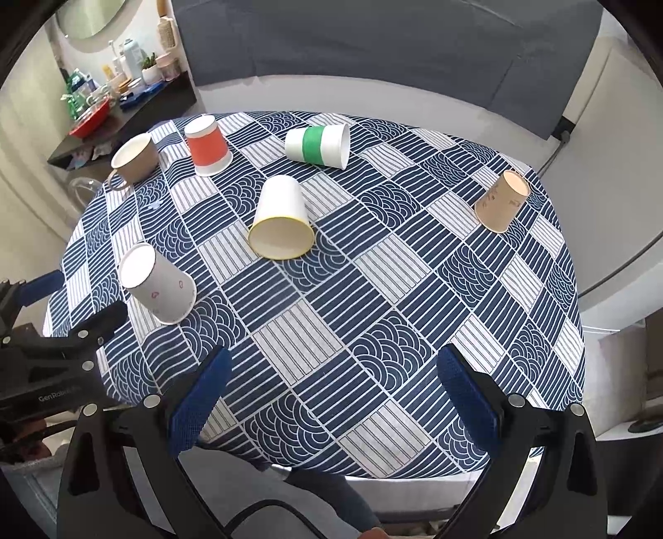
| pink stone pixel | not visible |
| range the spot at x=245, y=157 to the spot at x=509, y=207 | 442 millimeters |
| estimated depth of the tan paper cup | 300 millimeters |
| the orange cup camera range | 340 millimeters |
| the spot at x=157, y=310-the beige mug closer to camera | the spot at x=157, y=310 |
